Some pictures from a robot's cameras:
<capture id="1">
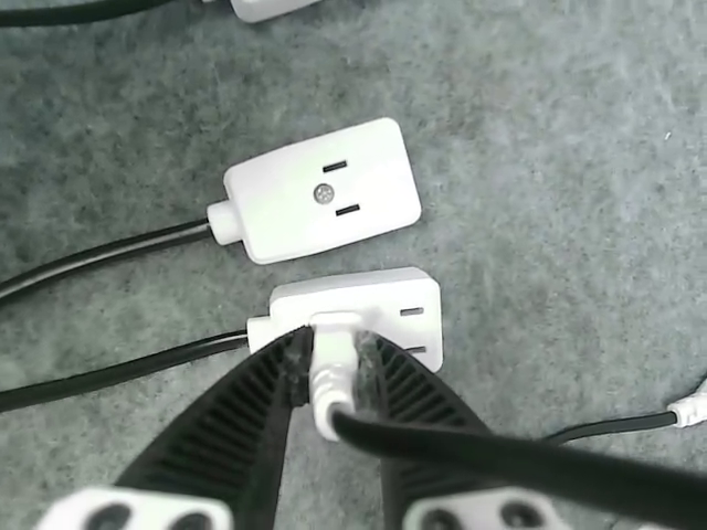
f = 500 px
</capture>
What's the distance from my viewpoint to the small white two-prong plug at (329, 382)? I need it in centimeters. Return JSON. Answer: {"value_cm": 11.0}
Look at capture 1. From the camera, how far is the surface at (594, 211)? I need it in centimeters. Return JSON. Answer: {"value_cm": 16.9}
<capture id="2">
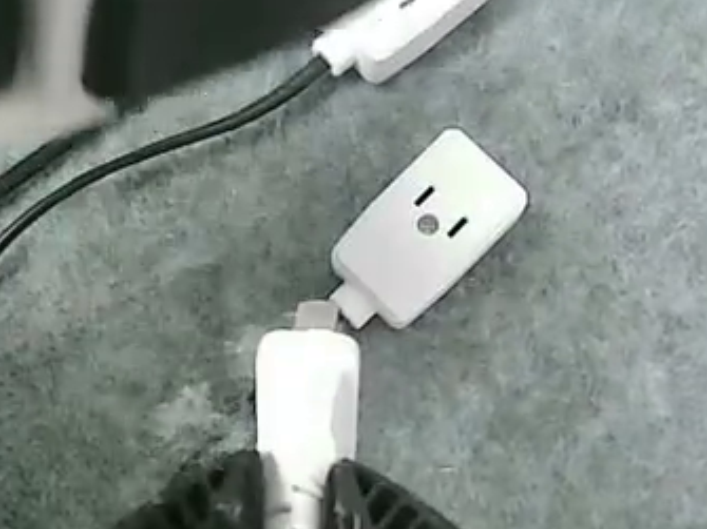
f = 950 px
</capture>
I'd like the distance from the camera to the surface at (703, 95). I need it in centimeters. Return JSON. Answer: {"value_cm": 28.8}
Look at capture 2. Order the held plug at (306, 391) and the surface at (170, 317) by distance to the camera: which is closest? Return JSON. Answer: {"value": "held plug at (306, 391)"}
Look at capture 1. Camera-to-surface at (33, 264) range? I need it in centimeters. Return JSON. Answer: {"value_cm": 12.9}
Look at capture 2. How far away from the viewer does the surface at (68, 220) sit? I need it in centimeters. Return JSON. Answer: {"value_cm": 26.1}
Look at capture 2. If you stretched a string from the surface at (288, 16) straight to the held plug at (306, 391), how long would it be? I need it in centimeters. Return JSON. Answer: {"value_cm": 5.4}
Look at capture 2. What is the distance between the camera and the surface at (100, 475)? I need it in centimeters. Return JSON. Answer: {"value_cm": 24.2}
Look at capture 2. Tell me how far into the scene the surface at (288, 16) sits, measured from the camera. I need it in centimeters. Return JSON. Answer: {"value_cm": 11.3}
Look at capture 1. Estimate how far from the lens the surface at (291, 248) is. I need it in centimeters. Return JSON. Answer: {"value_cm": 12.9}
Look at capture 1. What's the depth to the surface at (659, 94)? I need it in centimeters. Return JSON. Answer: {"value_cm": 17.0}
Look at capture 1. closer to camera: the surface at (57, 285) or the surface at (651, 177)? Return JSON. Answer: {"value": "surface at (57, 285)"}
